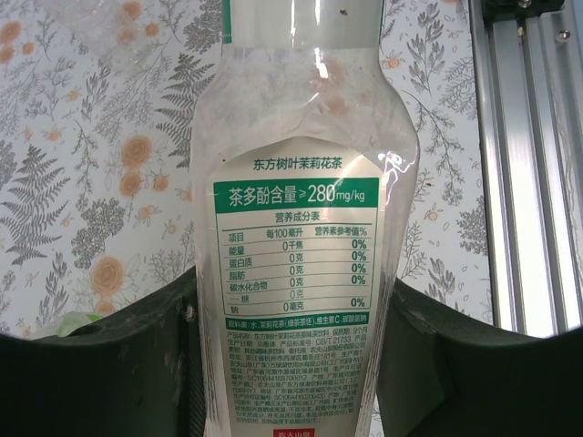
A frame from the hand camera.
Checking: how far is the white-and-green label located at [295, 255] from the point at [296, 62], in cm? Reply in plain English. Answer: A string stretched from the white-and-green label located at [295, 255] to the point at [296, 62] would measure 4.4 cm.
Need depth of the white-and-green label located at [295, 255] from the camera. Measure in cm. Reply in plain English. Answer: Relative to the camera, the white-and-green label located at [295, 255] sits at a depth of 8.7 cm.
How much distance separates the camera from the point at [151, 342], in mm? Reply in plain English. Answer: The distance from the camera to the point at [151, 342] is 73 mm.
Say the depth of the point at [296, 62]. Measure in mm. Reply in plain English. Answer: The point at [296, 62] sits 79 mm from the camera.
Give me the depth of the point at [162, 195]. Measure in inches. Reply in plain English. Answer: From the viewpoint of this photo, the point at [162, 195] is 15.6 in away.
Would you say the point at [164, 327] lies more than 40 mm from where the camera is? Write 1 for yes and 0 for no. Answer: 1
